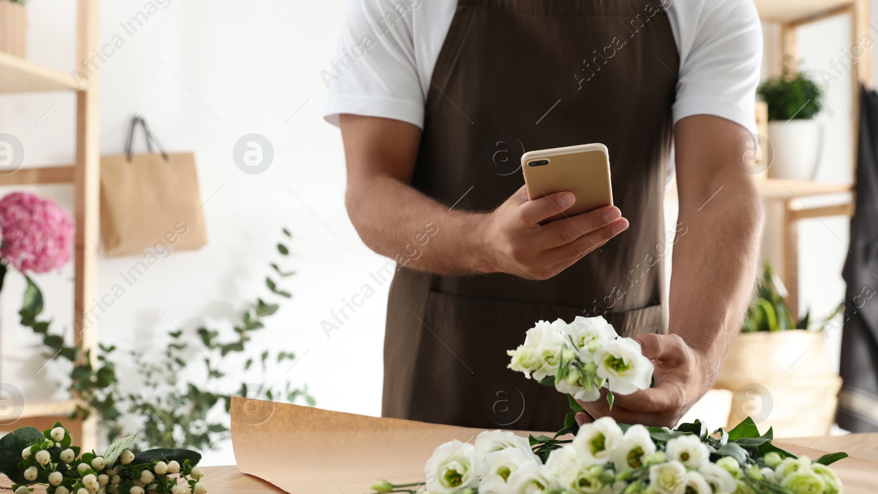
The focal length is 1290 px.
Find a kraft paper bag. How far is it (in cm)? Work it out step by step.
Position in the image: (150, 199)
Endpoints: (133, 118), (159, 244)
Span in pixels = √((159 - 133)² + (244 - 118)²) = 129 px
Physical span ≈ 30.9 cm
Distance from the camera = focal length × physical span / span in pixels = 1290 × 30.9 / 129 = 309.0 cm
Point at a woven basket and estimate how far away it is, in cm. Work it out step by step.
Position in the image: (781, 382)
Endpoints: (727, 353), (835, 411)
Span in pixels = √((835 - 727)² + (411 - 353)²) = 123 px
Physical span ≈ 30.4 cm
Distance from the camera = focal length × physical span / span in pixels = 1290 × 30.4 / 123 = 318.8 cm
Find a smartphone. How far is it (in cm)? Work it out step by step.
Position in the image: (570, 176)
Endpoints: (521, 168), (611, 181)
Span in pixels = √((611 - 521)² + (181 - 168)²) = 91 px
Physical span ≈ 10.1 cm
Distance from the camera = focal length × physical span / span in pixels = 1290 × 10.1 / 91 = 143.2 cm
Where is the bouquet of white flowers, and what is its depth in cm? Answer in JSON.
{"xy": [638, 483], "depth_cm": 120.7}
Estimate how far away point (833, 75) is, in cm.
401.3
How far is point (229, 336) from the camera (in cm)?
327.2
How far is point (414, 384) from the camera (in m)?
2.00
